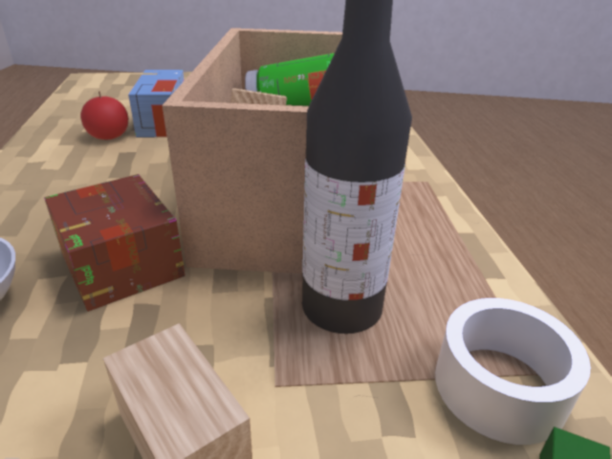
More than 80 centimeters between the camera and pixel (374,284)? Yes or no?

no

How far back from the lens is the box at pixel (116,239) in centimeters?

Roughly 41.9 centimeters from the viewpoint.

Is it the case that pixel (582,405) is closer to the camera than pixel (184,188)? Yes or no?

yes

the depth at pixel (10,292) in centimeters?

About 45.8 centimeters.

Depth-wise, which is further back, pixel (514,221) or pixel (21,268)?

Farther: pixel (514,221)

does the camera sit more than 100 centimeters from pixel (191,94)
Yes or no?

no

